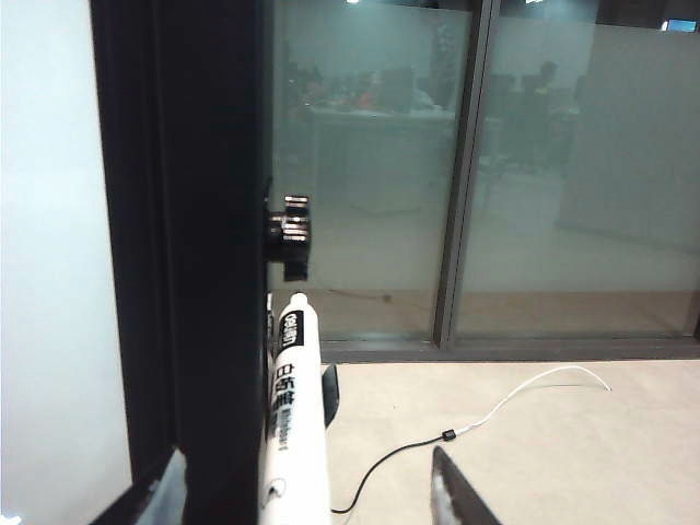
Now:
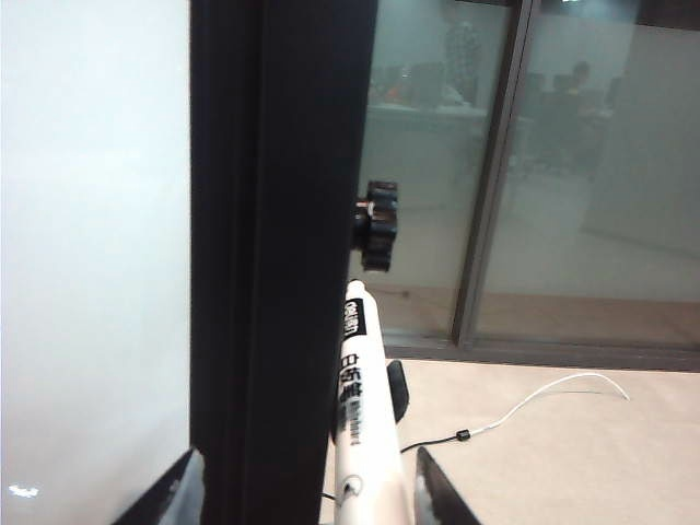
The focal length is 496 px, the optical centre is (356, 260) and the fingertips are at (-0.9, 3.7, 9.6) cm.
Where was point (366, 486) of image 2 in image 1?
[288, 488]
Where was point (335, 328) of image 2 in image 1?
[254, 338]
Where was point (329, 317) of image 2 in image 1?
[248, 327]
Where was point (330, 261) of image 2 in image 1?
[244, 274]
